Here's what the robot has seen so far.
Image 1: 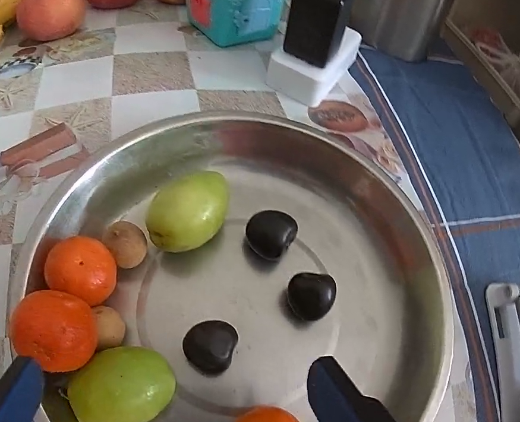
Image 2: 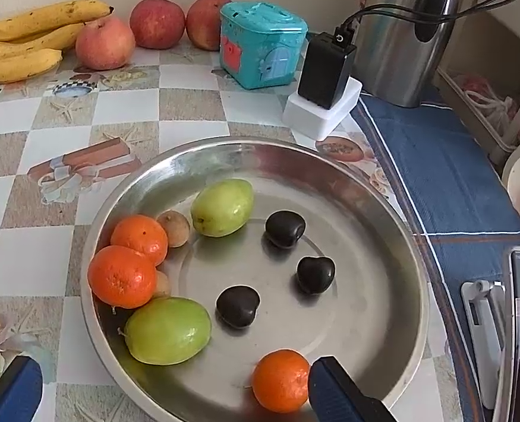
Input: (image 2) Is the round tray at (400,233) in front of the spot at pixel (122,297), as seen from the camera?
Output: no
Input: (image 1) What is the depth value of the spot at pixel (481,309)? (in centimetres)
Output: 22.0 cm
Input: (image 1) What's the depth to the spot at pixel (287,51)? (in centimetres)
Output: 27.1 cm
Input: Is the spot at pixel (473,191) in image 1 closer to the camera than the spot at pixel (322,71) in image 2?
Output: yes
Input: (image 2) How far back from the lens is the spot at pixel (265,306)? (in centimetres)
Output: 23.8 cm
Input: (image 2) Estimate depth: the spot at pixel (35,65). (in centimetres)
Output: 35.0 cm
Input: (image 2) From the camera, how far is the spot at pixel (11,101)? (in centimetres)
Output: 32.8 cm
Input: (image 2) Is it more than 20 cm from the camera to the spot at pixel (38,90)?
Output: yes
